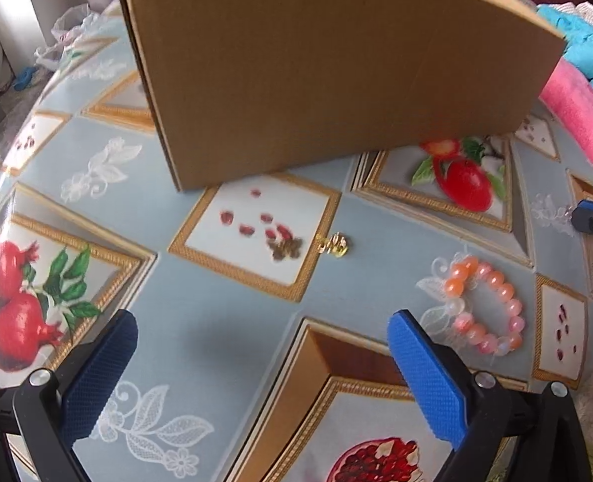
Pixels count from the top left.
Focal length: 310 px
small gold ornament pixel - (334, 243)
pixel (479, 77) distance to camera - 6 inches.
